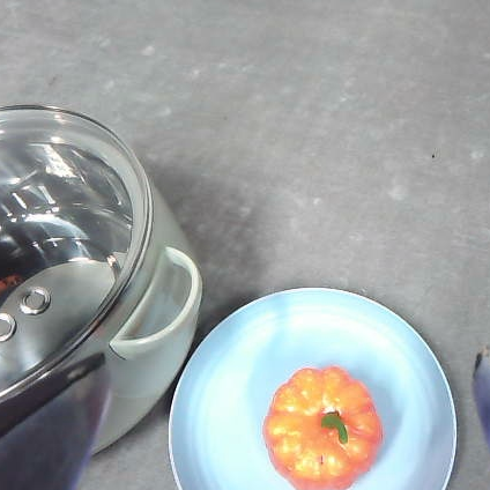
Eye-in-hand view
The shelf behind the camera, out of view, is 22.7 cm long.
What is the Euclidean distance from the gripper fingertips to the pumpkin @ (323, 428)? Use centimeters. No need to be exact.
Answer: 21 cm.
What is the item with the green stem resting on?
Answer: It is resting on a light blue plate.
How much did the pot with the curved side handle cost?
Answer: Can't tell from the photo.
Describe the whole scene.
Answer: A pale pot with a shiny metal interior and a curved side handle stands on a grey surface at the left. Beside it is a light blue plate holding an orange pumpkin with a green stem. Dark, blurry parts, probably of the gripper, show at the left and right edges.
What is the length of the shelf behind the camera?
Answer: The shelf behind the camera is 22.7 cm long.
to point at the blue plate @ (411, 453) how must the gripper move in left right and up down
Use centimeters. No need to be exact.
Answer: 8 cm right; 18 cm down.
